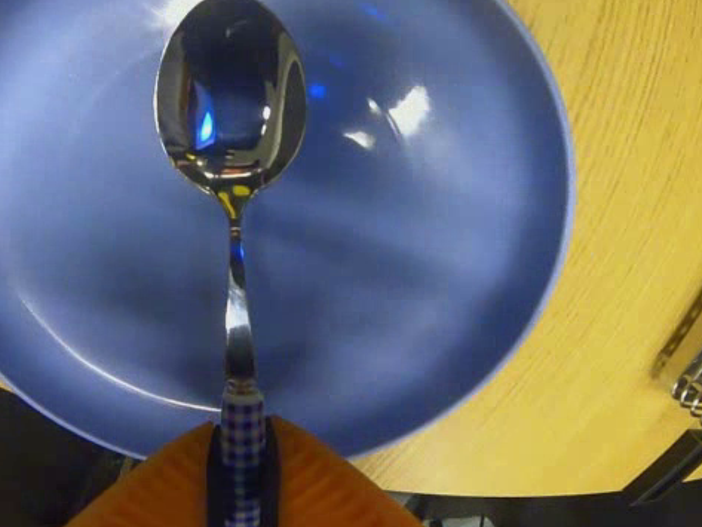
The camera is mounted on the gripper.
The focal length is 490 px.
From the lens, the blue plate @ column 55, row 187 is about 13.4 cm away.
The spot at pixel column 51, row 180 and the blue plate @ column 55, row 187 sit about 0.3 cm from each other.
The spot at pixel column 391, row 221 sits 16.4 cm from the camera.
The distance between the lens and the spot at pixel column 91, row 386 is 15.4 cm.
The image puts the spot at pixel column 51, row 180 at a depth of 13.3 cm.
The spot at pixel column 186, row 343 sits 16.4 cm from the camera.
